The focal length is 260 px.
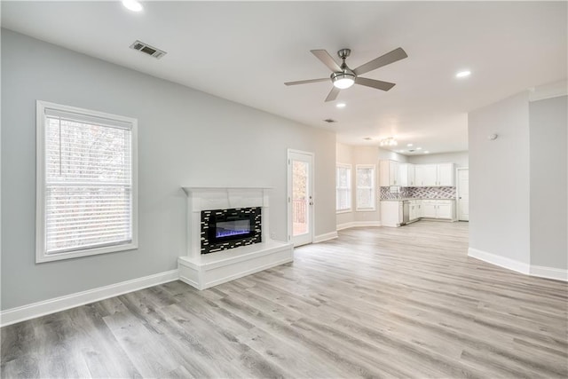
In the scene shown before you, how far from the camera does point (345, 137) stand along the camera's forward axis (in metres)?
7.55

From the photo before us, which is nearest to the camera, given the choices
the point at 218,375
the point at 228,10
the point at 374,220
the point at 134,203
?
the point at 218,375

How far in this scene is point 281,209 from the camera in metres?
5.42

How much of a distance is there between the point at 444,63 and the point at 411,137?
4673 mm

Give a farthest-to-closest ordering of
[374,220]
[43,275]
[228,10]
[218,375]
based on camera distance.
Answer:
[374,220] → [43,275] → [228,10] → [218,375]

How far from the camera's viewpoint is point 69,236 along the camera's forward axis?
2.86m

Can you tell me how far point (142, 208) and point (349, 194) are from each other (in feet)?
22.9

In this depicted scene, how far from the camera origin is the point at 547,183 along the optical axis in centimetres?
384

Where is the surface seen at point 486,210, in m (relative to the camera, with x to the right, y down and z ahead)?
(3.70, 0.39, 4.70)

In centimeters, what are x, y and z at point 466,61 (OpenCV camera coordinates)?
(219, -154, 309)

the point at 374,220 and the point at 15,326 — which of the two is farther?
the point at 374,220

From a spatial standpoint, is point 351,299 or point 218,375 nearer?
point 218,375

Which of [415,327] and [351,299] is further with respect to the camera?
[351,299]

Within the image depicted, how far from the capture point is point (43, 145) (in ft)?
8.84

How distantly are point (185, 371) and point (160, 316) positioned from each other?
0.98 metres

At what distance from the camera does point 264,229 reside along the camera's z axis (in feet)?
15.8

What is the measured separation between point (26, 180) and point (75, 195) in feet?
1.41

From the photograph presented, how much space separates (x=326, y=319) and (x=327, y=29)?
285 centimetres

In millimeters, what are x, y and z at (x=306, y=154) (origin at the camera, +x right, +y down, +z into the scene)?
(533, -815, 6055)

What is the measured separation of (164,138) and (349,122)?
13.1 ft

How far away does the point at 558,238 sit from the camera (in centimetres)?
375

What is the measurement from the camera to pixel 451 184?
10398 millimetres

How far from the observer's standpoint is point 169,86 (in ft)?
12.1
